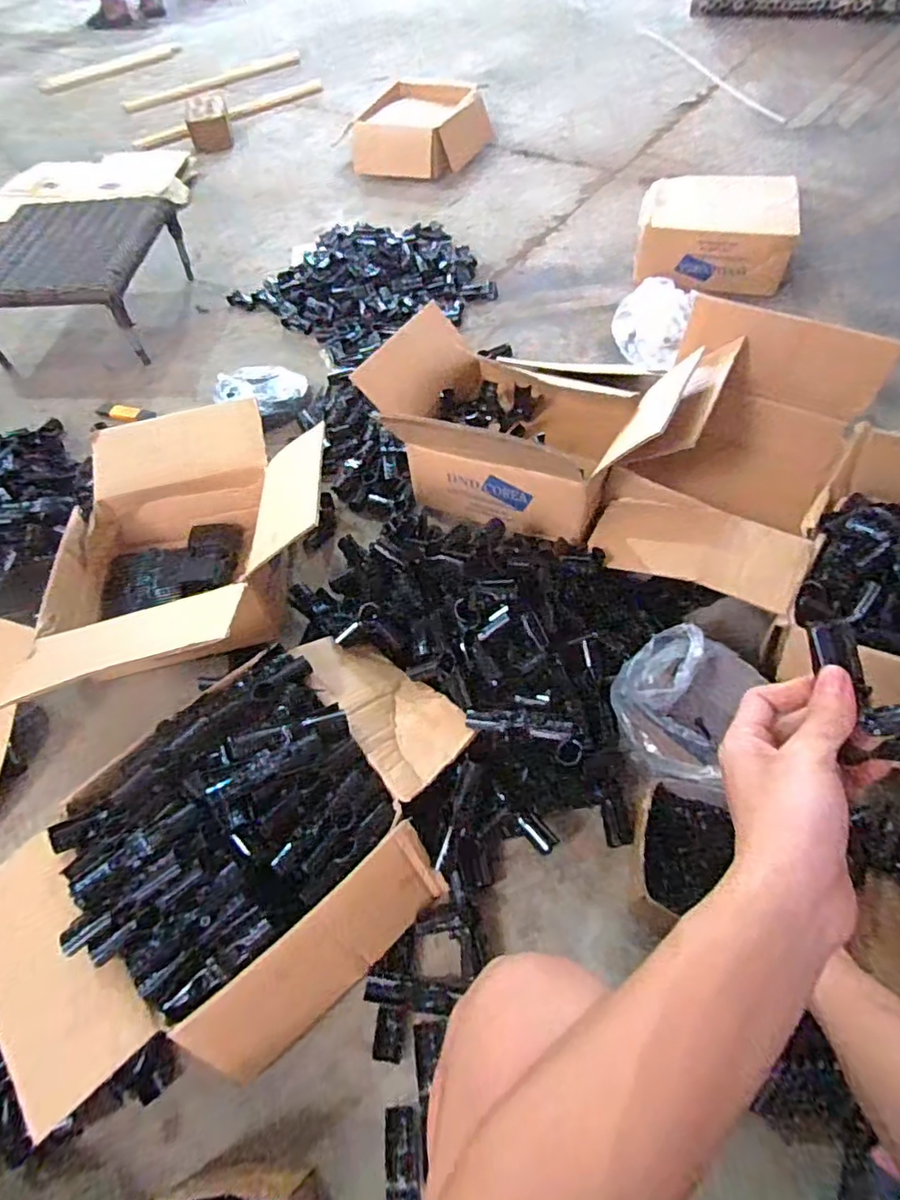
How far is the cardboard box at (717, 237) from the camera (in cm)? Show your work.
Edges: (637, 236), (800, 236)
Actual size ≈ 39.2 cm
Size in the image = 800 − 637 = 163 px
Focal length ≈ 610 px
Distance = focal length × actual size / size in the image = 610 × 39.2 / 163 = 146.7 cm
